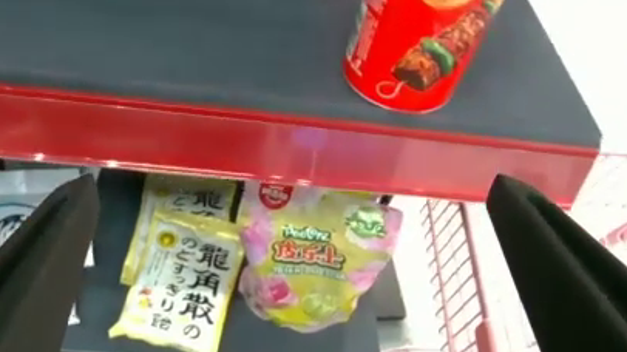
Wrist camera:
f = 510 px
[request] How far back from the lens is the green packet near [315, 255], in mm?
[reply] Around 561 mm
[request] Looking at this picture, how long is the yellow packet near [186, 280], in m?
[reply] Around 0.179 m
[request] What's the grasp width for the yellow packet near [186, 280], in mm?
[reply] Around 117 mm
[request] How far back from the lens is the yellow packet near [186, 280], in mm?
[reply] Around 641 mm
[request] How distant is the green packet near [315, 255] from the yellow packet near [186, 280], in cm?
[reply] Around 17.8 cm
